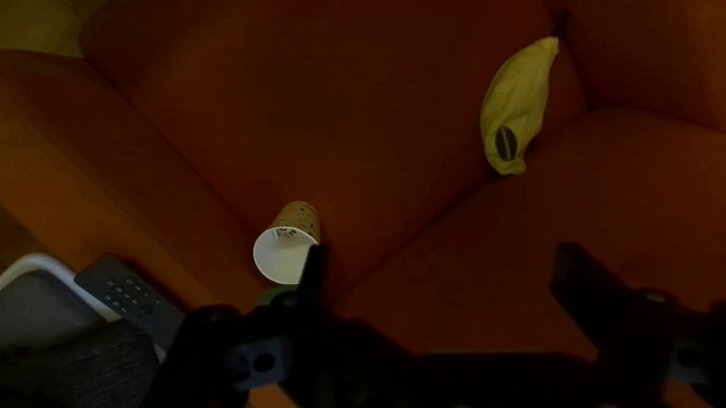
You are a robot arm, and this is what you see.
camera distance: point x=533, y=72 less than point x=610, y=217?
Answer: No.
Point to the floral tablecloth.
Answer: Not in frame.
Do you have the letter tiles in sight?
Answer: No.
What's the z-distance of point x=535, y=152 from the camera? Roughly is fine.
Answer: Around 63 cm.
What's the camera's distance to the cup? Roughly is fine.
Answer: Around 55 cm.
